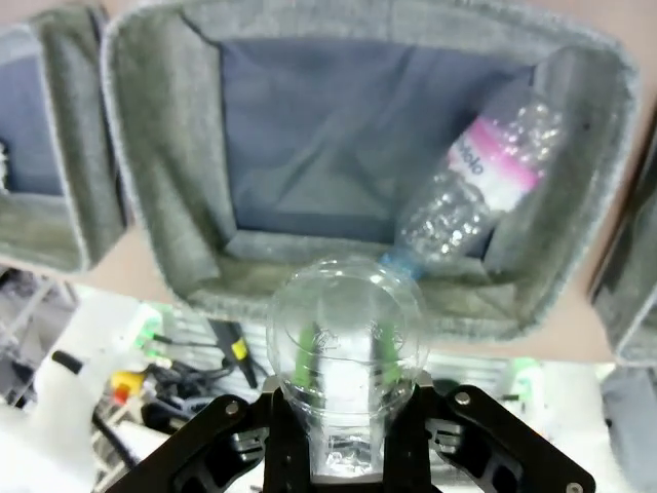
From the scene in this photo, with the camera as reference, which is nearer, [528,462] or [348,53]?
[528,462]

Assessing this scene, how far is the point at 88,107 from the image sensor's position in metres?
0.23

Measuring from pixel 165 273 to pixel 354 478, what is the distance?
218 millimetres

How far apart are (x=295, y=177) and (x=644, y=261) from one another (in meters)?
0.28

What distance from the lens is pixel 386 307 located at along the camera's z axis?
0.11 metres

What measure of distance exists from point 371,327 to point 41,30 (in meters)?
0.27

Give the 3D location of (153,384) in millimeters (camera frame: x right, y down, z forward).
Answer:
(-410, 305, 789)

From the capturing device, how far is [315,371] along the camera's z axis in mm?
97

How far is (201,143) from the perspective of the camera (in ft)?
0.85

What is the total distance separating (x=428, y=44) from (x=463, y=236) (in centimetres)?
12.5

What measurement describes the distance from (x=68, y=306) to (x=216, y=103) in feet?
7.79

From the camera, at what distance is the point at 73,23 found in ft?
0.61

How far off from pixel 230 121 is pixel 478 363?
55.3 centimetres

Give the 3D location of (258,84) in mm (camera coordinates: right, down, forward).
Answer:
(-47, -117, 236)

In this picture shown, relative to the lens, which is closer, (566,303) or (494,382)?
(566,303)

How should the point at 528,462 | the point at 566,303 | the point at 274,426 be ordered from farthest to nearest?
the point at 566,303, the point at 274,426, the point at 528,462

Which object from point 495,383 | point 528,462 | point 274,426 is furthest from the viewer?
point 495,383

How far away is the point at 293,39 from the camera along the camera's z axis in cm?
21.5

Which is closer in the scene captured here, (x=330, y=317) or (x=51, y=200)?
(x=330, y=317)

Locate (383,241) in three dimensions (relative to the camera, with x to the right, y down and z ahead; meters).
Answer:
(0.045, -0.011, 0.301)

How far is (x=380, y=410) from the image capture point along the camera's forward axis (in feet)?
0.30

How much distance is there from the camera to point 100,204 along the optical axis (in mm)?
270

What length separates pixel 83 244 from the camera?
25.8 centimetres
